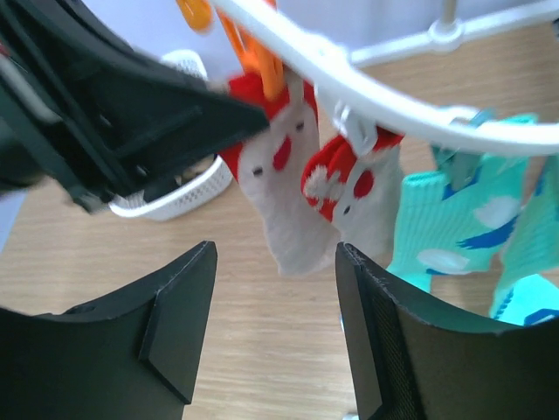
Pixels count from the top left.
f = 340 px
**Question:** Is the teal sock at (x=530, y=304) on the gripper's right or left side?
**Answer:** right

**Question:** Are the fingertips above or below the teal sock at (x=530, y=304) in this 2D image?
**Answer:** above

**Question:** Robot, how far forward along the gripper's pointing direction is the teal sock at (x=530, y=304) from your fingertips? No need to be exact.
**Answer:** roughly 0.08 meters

